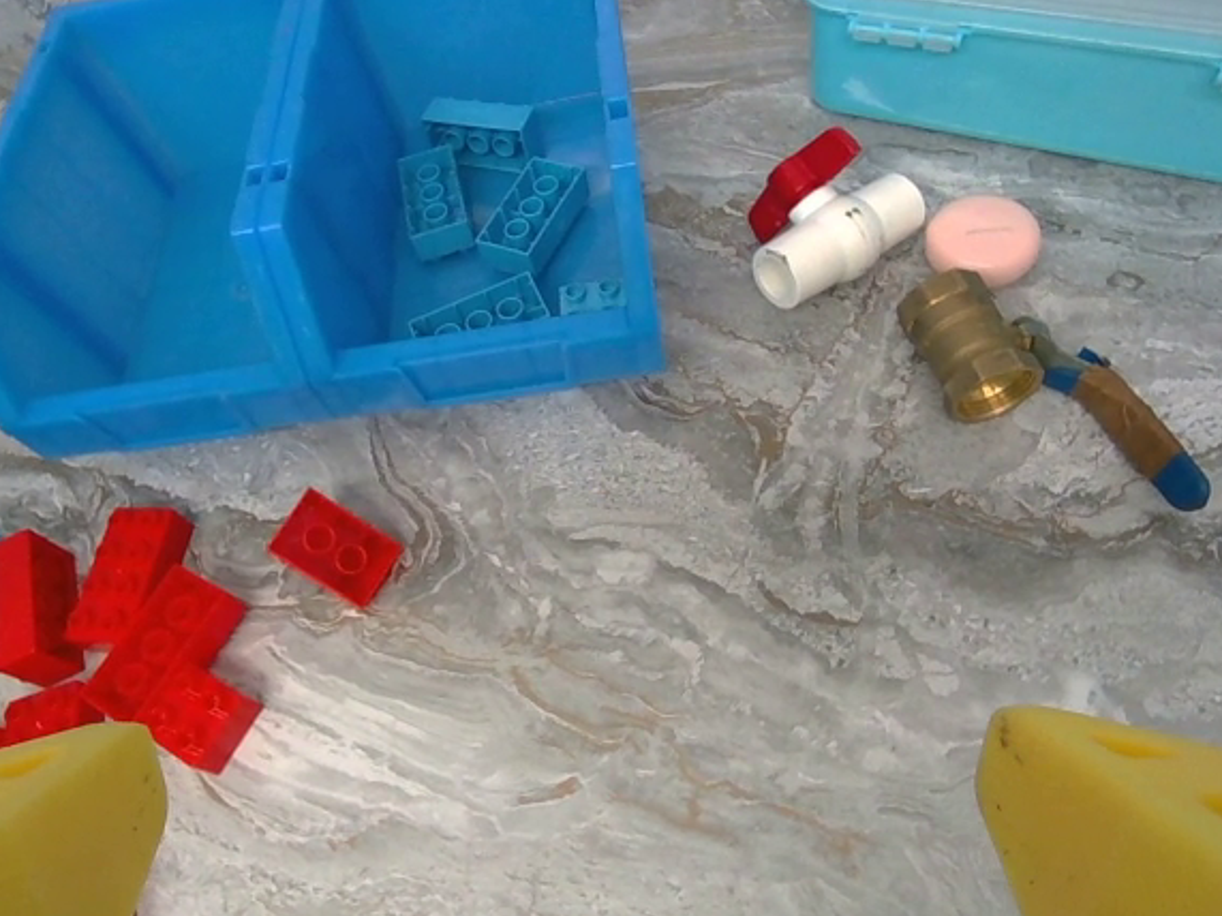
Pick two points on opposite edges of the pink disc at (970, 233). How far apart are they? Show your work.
True size ≈ 4.7 cm
Opposite edges: (931, 222), (1035, 253)
Size in pixels = √((1035 − 931)² + (253 − 222)²) = 109 px
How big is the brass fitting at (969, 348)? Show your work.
True size ≈ 6.3 cm
Opposite edges: (925, 280), (1008, 410)
Size in pixels = √((1008 − 925)² + (410 − 280)²) = 154 px
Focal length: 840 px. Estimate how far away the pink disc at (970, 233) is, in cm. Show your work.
Depth = focal length × true size / size in pixels = 840 × 4.7 / 109 = 36.2 cm
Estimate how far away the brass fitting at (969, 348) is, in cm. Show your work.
Depth = focal length × true size / size in pixels = 840 × 6.3 / 154 = 34.4 cm
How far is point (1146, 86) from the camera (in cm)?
36.3
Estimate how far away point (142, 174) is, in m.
0.491
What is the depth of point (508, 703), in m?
0.329
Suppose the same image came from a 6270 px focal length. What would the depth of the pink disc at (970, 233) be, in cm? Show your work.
Depth = focal length × true size / size in pixels = 6270 × 4.7 / 109 = 270.4 cm
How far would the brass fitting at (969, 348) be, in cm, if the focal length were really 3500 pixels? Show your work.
Depth = focal length × true size / size in pixels = 3500 × 6.3 / 154 = 143.2 cm
